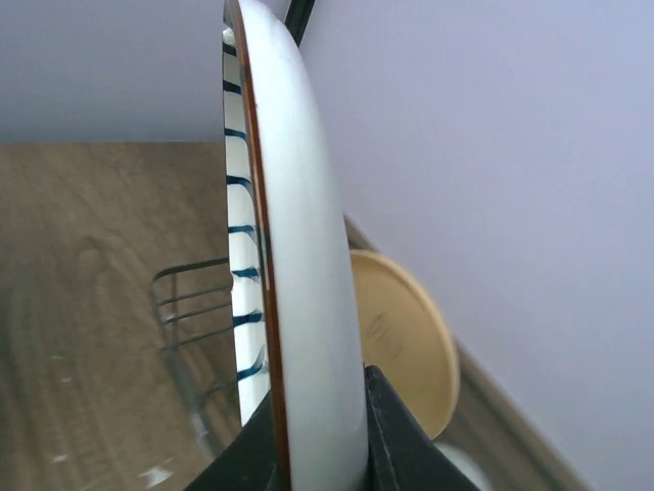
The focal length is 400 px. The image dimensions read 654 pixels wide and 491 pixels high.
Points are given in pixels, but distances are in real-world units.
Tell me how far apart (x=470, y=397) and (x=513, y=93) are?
40.0cm

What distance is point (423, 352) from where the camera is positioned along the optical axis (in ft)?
1.243

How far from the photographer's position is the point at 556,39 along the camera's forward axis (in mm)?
441

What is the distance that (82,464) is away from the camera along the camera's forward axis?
32.3 centimetres

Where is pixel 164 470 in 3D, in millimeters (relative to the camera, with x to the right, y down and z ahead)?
(-140, 194, 342)

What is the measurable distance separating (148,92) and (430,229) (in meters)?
0.528

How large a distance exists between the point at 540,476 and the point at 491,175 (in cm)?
38.5

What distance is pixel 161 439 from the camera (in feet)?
1.178

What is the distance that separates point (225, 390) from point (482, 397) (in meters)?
0.356

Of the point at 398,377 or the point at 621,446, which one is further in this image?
the point at 621,446

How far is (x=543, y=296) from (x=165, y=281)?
473 millimetres

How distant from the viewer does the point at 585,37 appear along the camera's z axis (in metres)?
0.421

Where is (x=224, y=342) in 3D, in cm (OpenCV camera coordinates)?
(-11.5, 11.1, 45.6)

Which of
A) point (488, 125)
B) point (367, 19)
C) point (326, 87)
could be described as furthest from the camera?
point (326, 87)

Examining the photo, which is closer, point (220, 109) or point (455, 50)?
point (455, 50)

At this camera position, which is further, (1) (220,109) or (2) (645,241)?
(1) (220,109)

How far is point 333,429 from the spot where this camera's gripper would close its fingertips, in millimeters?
36

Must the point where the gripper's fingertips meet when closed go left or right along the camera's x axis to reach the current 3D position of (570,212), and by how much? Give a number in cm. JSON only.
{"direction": "right", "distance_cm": 28.6}

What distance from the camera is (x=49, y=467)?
0.313m

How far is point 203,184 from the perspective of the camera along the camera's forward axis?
0.649 meters

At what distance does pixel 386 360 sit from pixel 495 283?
0.227m

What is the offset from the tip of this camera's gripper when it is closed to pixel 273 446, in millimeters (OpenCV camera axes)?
(-9, -5, -37)

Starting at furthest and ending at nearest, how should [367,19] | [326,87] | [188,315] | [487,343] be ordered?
[326,87] → [367,19] → [487,343] → [188,315]

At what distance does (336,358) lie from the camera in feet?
0.202

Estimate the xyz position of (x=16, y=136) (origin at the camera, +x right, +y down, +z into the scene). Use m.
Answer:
(-0.474, -0.168, 0.607)

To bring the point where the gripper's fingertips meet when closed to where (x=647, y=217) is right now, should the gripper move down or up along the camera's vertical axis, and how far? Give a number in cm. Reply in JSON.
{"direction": "up", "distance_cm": 6.4}

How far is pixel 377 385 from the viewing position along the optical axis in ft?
0.261
